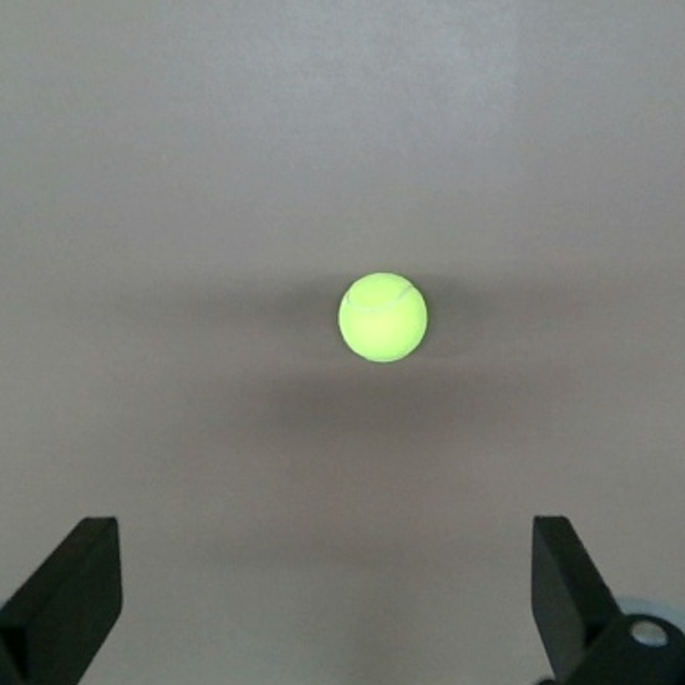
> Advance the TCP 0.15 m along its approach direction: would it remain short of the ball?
Yep.
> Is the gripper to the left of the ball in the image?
Yep.
